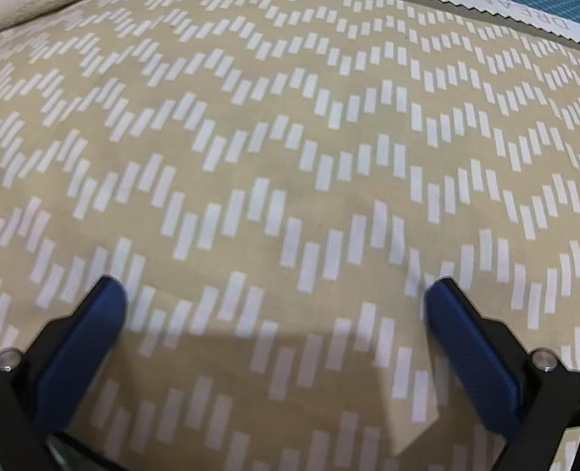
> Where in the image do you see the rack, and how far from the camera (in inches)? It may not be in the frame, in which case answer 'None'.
None
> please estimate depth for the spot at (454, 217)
Approximately 4.7 inches
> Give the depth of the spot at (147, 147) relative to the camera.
Approximately 5.0 inches
